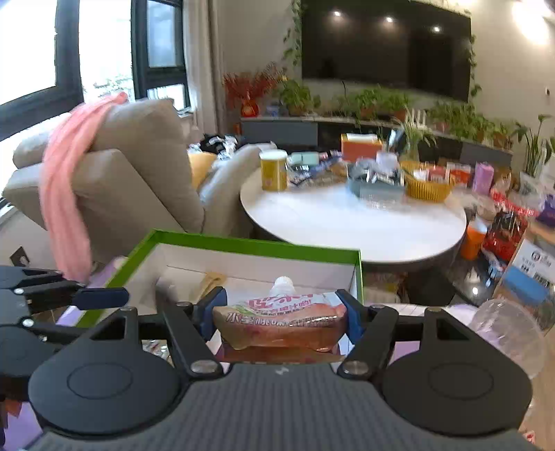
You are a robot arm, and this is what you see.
- Between the point at [215, 209] and the point at [444, 173], what's the distance?
a. 0.355 m
b. 0.723 m
- b
- Work out whether the point at [252, 380] or the point at [436, 203] is the more distant one.
a. the point at [252, 380]
b. the point at [436, 203]
- b
- How far does the point at [444, 173] lie from the point of view of this shot?
a. 1.020 m
b. 0.472 m
c. 0.694 m
- c
- What's the depth to the point at [351, 152]?
a. 0.503 m
b. 0.969 m
c. 0.261 m
d. 1.865 m
- b
- the depth at the point at [215, 209]?
a. 0.705 m
b. 0.326 m
c. 0.150 m
- a
- The point at [304, 233] closer than 1 m to the lens?
a. No
b. Yes
- b
